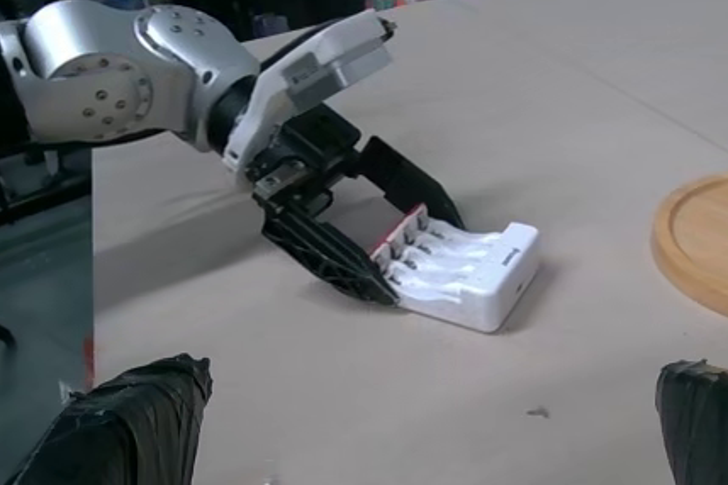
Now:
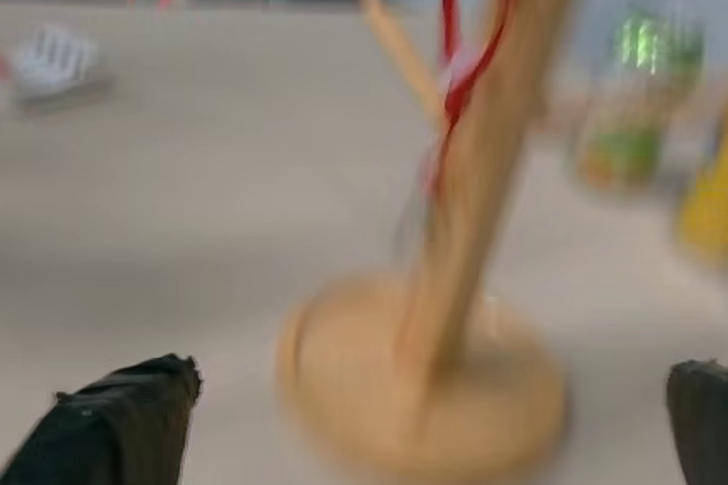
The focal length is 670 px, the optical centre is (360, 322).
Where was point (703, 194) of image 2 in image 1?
out of view
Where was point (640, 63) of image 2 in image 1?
out of view
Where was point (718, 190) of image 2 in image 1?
out of view
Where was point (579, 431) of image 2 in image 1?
out of view
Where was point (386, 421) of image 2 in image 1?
out of view
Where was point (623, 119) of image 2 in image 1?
out of view
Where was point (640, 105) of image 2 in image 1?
out of view
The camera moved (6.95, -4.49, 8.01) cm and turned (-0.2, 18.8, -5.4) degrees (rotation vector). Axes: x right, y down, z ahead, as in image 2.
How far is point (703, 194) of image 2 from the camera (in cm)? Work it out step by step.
In image 1: out of view, so can't triangulate
Depth ≈ 40.2 cm
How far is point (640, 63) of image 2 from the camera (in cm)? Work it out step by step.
In image 1: out of view, so can't triangulate
Depth ≈ 42.2 cm
